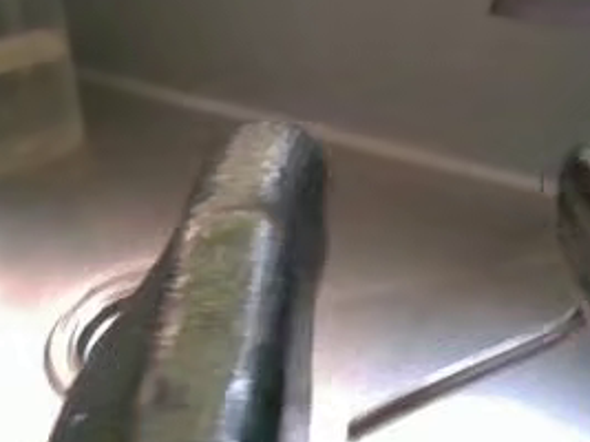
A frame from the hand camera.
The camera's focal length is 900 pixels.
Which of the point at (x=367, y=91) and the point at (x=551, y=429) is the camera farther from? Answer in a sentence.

Of the point at (x=367, y=91) and the point at (x=551, y=429), the more remote from the camera is the point at (x=367, y=91).

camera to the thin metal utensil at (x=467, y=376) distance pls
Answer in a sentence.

The estimated depth of the thin metal utensil at (x=467, y=376) from the camera is 0.455 m.

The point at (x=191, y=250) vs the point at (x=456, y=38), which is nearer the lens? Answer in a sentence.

Between the point at (x=191, y=250) and the point at (x=456, y=38), the one closer to the camera is the point at (x=191, y=250).

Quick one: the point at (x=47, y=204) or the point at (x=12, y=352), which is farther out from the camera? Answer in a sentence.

Checking the point at (x=12, y=352) against the point at (x=47, y=204), the farther from the camera turns out to be the point at (x=47, y=204).

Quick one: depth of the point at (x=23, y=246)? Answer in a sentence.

The depth at the point at (x=23, y=246) is 0.552 m.

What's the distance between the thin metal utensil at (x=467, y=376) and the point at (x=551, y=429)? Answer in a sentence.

Measured in 3D, the distance from the thin metal utensil at (x=467, y=376) to the point at (x=551, y=429) is 0.049 m.

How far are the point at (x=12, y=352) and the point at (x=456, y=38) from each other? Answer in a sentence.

Between the point at (x=12, y=352) and the point at (x=456, y=38), the distance is 0.308 m.

